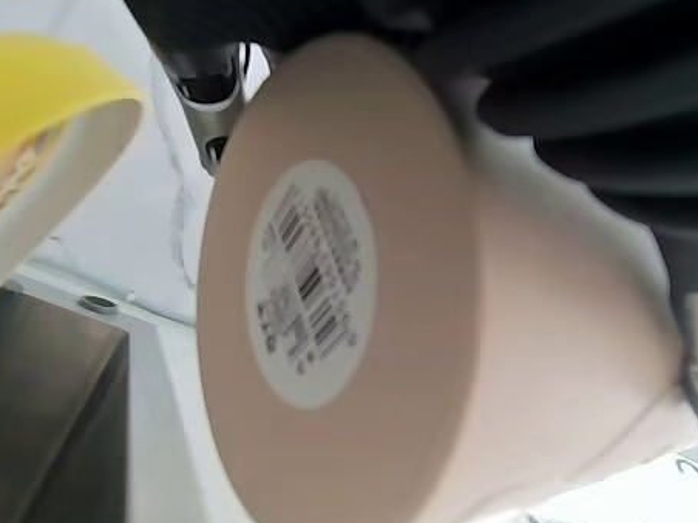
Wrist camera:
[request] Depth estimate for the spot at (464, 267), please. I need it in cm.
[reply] Estimated at 5.9 centimeters.
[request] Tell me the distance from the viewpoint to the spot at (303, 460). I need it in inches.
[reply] 3.2 inches.
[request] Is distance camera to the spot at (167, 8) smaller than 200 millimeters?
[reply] yep
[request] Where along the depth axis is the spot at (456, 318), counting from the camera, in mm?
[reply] 60 millimeters from the camera.
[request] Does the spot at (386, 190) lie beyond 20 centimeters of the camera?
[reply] nope
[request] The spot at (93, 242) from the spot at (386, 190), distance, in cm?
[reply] Straight line: 48.6 centimeters.
